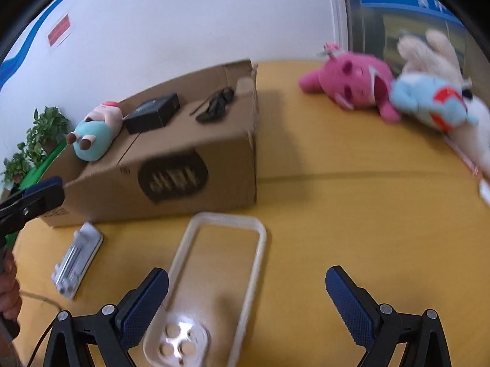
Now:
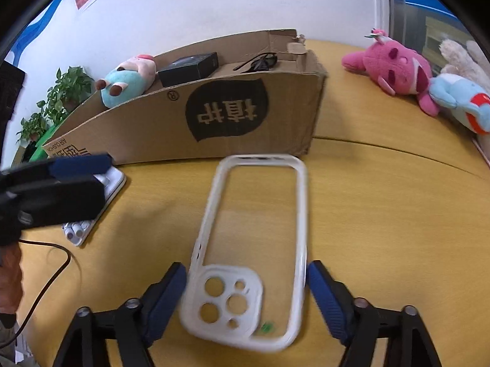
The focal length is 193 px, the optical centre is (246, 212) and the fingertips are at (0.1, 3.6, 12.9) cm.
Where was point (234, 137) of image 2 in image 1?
[185, 200]
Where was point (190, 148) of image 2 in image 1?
[151, 208]
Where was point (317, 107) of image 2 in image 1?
[254, 163]
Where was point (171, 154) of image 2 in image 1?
[137, 213]
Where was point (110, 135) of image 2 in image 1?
[82, 199]
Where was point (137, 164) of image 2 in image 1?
[111, 222]
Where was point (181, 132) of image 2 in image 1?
[140, 197]
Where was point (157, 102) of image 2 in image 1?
[114, 176]
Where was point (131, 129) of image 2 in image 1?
[98, 196]
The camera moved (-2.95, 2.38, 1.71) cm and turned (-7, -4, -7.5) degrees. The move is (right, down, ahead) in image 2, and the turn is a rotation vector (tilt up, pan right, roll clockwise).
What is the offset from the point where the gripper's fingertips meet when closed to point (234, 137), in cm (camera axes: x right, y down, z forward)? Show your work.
Match in image 1: (185, 200)
Lens distortion: too large to triangulate
Depth by eye ≈ 15.2 cm
Right of the camera ≈ -1.0 cm
Down from the camera ≈ -6.2 cm
Offset = (right, down, depth) − fingertips = (-1.0, -6.2, 15.2) − (0.1, 3.6, 12.9) = (-1.1, -9.8, 2.3) cm
If I closed now, would that point be between the fingertips? no
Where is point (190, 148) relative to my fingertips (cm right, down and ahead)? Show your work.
Match in image 1: (151, 208)
Lens distortion: too large to triangulate
Depth by eye ≈ 17.0 cm
Right of the camera ≈ -5.3 cm
Down from the camera ≈ -6.1 cm
Offset = (right, down, depth) − fingertips = (-5.3, -6.1, 17.0) − (0.1, 3.6, 12.9) = (-5.4, -9.7, 4.1) cm
If I closed now, would that point be between the fingertips? no
